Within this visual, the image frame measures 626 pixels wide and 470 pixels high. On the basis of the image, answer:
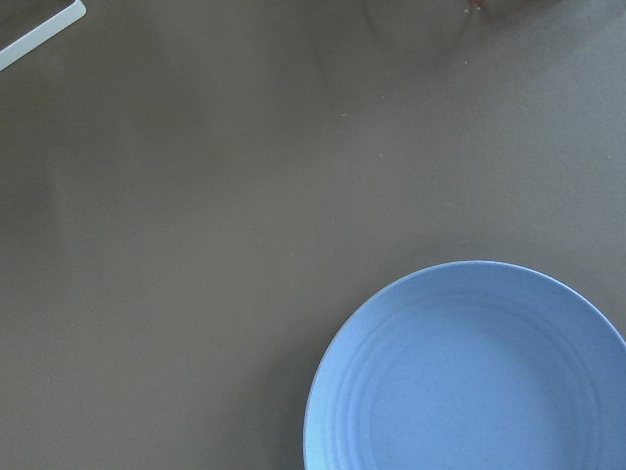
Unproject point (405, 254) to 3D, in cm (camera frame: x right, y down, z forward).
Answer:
(6.6, 1.4, 33.1)

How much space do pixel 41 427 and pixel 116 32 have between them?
0.28m

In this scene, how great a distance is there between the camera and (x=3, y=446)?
1.006 ft

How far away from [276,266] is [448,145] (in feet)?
0.50

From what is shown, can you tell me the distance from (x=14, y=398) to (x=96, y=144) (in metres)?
0.18

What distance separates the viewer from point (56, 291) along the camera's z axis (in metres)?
0.32

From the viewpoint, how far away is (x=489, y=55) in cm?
34.8

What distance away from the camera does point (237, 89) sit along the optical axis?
13.40 inches

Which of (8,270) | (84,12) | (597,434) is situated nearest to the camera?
(597,434)

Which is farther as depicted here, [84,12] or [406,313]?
[84,12]

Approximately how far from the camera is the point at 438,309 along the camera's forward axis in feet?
1.02

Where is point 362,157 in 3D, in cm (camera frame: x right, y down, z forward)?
(3.6, -5.6, 33.7)

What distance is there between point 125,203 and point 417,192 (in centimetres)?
20.7

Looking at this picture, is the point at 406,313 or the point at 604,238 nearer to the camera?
the point at 406,313

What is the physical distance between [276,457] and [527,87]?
31.8cm

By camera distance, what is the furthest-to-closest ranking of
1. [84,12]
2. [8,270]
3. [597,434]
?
[84,12], [8,270], [597,434]

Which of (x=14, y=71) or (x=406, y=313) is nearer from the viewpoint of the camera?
(x=406, y=313)

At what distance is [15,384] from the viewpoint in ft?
1.02

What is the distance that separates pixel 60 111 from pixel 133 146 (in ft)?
0.19

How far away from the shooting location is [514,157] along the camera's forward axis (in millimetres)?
339

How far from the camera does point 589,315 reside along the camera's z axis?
0.969 ft

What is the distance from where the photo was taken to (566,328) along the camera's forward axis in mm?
302

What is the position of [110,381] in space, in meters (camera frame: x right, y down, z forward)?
(-0.136, 0.099, 0.314)
